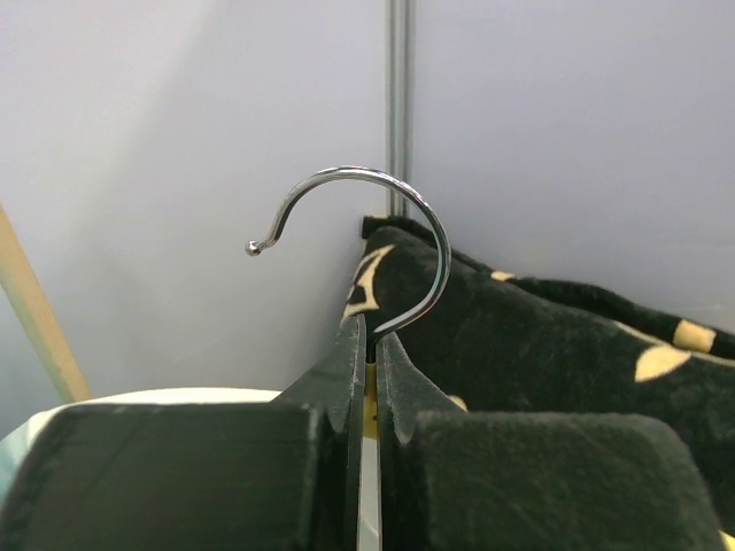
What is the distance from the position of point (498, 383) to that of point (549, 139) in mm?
318

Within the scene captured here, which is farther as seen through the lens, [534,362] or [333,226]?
[333,226]

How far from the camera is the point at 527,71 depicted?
1.827 ft

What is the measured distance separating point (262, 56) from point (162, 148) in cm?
16.2

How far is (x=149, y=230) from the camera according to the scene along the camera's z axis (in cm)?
50.1

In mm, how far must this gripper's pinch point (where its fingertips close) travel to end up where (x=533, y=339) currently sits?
378

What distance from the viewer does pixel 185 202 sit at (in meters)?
0.520

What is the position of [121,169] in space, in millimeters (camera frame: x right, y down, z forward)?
(-262, -114, 459)

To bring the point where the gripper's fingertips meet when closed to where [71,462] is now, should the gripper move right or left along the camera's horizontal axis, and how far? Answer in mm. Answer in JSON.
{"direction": "left", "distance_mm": 21}

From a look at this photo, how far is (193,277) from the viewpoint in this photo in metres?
0.560

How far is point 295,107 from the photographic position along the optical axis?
582 mm

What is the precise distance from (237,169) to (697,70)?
1.683 ft

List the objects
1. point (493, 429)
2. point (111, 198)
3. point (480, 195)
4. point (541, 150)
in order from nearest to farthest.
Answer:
point (493, 429)
point (111, 198)
point (541, 150)
point (480, 195)

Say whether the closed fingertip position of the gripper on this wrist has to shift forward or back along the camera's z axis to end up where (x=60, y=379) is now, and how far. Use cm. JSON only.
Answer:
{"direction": "forward", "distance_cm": 16.4}

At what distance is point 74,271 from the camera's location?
1.506 ft

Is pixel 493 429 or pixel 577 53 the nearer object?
pixel 493 429

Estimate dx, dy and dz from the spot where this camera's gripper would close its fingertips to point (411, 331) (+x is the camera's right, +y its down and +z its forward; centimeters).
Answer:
(4.6, 4.5, 40.3)

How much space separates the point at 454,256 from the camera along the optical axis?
2.256 ft

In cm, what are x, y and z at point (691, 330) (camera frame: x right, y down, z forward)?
(32.6, 5.2, 45.5)

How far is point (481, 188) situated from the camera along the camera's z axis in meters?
0.661

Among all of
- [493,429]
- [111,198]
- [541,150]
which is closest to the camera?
[493,429]

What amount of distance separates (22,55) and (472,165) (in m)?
0.525

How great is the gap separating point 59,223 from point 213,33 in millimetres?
254

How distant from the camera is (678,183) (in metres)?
0.489

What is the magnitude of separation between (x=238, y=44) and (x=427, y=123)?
0.300 m

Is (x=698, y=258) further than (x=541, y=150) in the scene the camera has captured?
No

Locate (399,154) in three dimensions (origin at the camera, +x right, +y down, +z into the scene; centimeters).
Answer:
(3.9, -20.1, 72.0)
